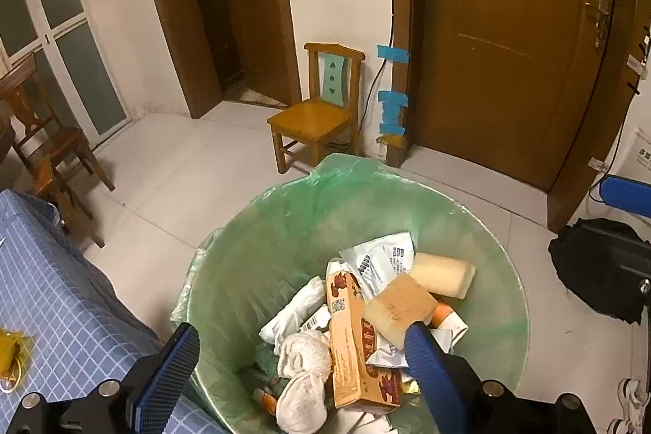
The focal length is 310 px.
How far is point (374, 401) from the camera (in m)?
0.200
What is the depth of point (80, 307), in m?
0.197
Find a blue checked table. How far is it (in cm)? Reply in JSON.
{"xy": [54, 302], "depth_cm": 19.9}
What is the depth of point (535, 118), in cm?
91.3
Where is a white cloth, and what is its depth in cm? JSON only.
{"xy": [302, 381], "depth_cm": 22.3}
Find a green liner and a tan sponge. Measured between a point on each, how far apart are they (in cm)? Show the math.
Green liner: at (262, 252), depth ≈ 26.7 cm
Tan sponge: at (399, 307), depth ≈ 19.6 cm
Difference in the image plane ≈ 10.7 cm
Depth difference = 26.7 − 19.6 = 7.1 cm
Distance = √(difference in the image plane² + depth difference²) = √(10.7² + 7.1²) = 12.8 cm
